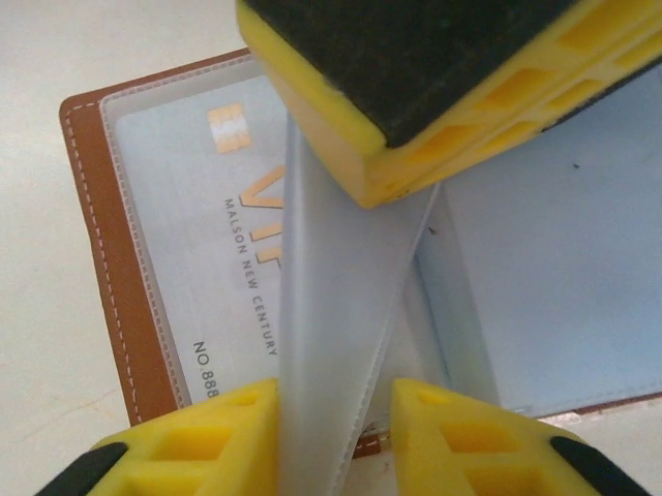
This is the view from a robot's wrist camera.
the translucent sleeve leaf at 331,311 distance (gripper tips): 2.1 cm.
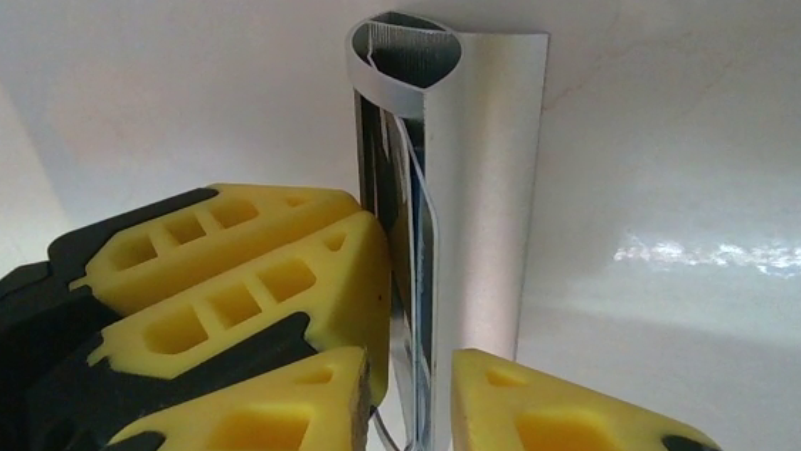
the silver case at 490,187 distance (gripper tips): 5.0 cm.
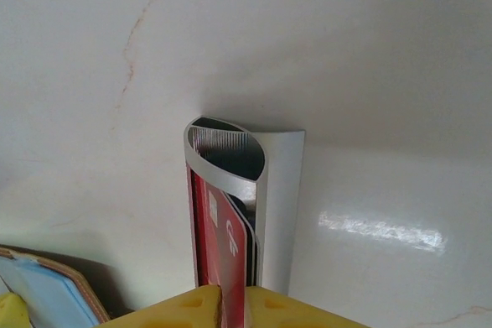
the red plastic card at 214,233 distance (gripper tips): 2.6 cm.
